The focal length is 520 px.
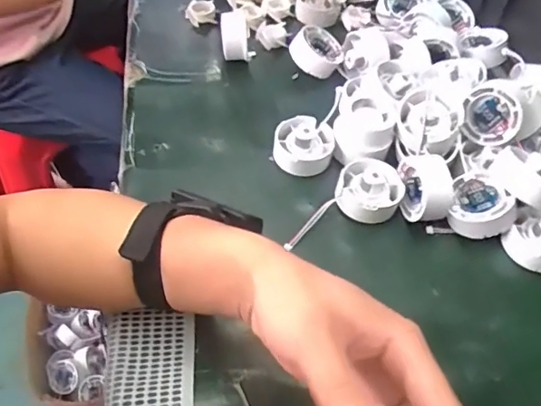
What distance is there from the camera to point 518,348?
38.8 cm

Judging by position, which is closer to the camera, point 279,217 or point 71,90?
point 279,217

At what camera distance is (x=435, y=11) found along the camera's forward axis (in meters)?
0.578

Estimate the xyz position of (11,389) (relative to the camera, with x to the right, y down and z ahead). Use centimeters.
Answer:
(-59.7, 42.9, 116.8)

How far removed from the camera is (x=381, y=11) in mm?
638

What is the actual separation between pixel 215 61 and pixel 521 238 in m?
0.370

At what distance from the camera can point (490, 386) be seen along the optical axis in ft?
1.223

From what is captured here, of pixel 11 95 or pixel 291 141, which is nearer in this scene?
pixel 291 141

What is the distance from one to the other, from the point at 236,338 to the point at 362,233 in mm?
147

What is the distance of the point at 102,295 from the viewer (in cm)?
35.2

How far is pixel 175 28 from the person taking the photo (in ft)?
2.114

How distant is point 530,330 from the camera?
39.6cm

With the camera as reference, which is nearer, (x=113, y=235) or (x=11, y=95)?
(x=113, y=235)

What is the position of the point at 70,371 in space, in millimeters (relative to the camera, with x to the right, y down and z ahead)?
(-343, 288, 873)

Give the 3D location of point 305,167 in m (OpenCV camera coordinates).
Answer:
(0.032, -0.033, 0.473)

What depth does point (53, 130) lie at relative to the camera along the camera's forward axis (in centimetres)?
86.5

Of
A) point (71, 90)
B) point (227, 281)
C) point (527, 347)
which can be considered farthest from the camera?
point (71, 90)

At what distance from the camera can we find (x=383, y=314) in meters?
0.253

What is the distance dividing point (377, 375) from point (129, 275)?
0.565 ft

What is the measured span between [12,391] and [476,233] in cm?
114.7

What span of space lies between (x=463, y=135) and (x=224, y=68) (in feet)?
0.873

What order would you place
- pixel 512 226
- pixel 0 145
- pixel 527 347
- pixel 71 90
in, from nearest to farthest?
pixel 527 347, pixel 512 226, pixel 71 90, pixel 0 145

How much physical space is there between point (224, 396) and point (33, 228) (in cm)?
17.5
